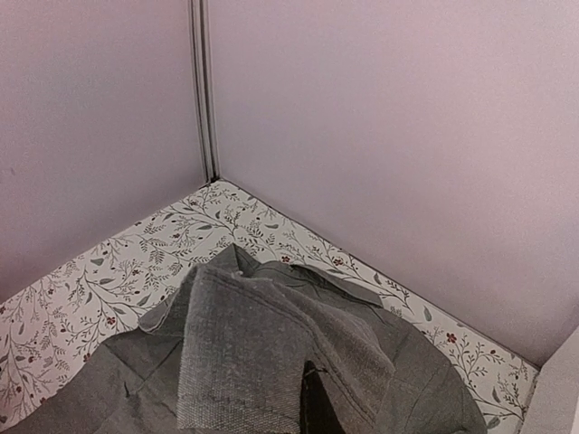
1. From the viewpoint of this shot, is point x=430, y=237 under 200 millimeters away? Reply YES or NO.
NO
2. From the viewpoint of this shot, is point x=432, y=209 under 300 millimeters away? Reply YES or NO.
NO
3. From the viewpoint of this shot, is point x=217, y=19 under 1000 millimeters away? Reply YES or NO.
YES
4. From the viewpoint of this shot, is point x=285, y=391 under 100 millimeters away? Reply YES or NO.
YES
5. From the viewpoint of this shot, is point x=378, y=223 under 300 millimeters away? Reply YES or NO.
NO
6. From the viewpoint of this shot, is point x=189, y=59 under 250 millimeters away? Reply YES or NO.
NO
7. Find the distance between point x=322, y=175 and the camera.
~533 millimeters
